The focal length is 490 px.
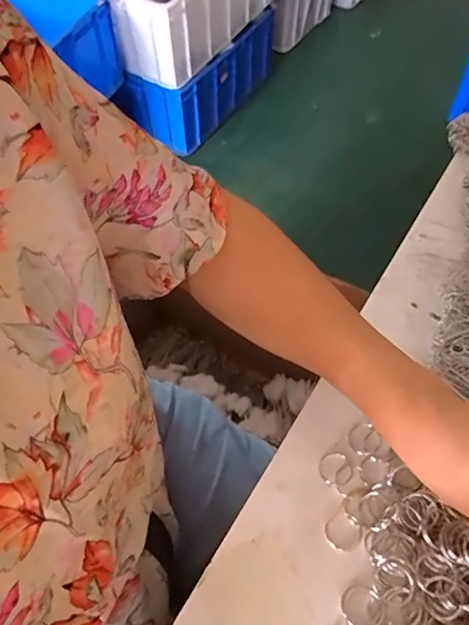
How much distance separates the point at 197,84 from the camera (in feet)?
4.963

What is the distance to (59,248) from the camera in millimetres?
236

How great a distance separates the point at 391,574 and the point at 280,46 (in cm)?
199.1

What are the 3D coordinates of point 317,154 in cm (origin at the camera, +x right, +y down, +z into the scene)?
(31.7, -60.2, 186.8)

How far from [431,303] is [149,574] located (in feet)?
1.058

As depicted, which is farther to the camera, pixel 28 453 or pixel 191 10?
pixel 191 10

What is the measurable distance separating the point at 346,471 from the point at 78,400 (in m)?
0.214

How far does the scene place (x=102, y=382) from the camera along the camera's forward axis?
25.1 cm

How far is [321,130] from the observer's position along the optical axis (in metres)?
1.866

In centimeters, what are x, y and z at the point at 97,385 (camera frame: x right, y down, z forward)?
(-6.9, 3.7, 24.8)

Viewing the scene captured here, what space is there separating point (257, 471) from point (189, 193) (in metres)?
0.249

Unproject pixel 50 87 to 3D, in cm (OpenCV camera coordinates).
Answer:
(-9.3, -11.3, 24.6)

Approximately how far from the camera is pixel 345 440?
372 mm

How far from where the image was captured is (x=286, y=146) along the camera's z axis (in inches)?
74.33

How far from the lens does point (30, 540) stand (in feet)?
0.696

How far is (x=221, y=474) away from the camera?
0.436m

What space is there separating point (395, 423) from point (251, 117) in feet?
6.012

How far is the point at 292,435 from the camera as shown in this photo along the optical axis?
0.378m

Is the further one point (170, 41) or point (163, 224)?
point (170, 41)

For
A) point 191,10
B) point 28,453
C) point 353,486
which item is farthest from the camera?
point 191,10

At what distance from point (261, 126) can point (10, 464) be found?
1.890 metres

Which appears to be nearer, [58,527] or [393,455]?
[58,527]

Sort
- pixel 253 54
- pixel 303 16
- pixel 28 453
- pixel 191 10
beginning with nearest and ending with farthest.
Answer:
pixel 28 453, pixel 191 10, pixel 253 54, pixel 303 16
